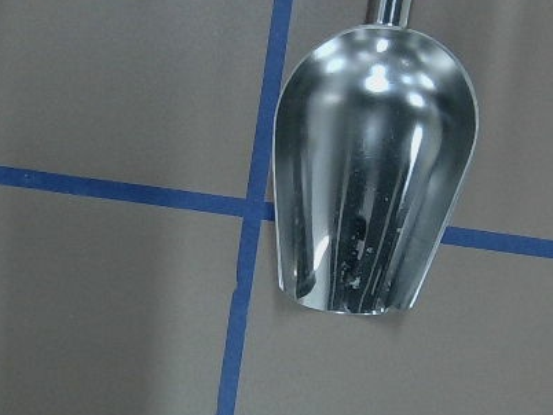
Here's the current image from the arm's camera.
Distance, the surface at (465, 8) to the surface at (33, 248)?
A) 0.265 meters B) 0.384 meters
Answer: A
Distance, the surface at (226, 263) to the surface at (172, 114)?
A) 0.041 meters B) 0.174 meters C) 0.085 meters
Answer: C
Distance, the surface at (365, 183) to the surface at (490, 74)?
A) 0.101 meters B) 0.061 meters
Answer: A
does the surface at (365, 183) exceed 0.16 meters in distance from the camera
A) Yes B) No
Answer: A
